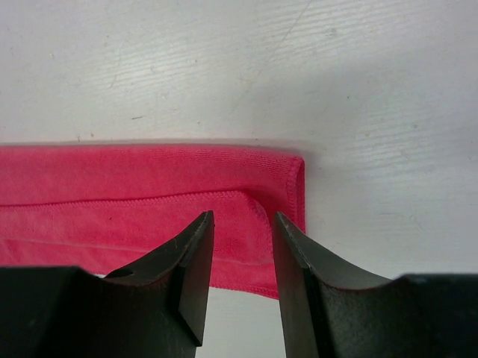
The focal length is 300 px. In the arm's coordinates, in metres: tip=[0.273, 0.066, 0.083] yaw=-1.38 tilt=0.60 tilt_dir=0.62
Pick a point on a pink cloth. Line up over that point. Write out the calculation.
Pink cloth: pixel (92, 206)
Going straight down, the gripper lands at: (266, 181)
Gap right in the image ≈ -0.159 m
Gap up in the image ≈ -0.041 m
Image right, in the arm's axes = (cos(yaw), sin(yaw)) = (cos(-1.38), sin(-1.38)) = (0.190, -0.982)
Image up, in the arm's axes = (-sin(yaw), cos(yaw)) = (0.982, 0.190)
Move = gap right × image right + gap up × image up = -0.159 × (0.190, -0.982) + (-0.041) × (0.982, 0.190) = (-0.070, 0.148) m
Target = tip + move = (0.273, 0.066) + (-0.070, 0.148) = (0.203, 0.214) m
Length of the move = √((-0.070)² + 0.148²) = 0.164 m
Lined up before the move (within 0.02 m)? 0.164 ≥ 0.02, so no
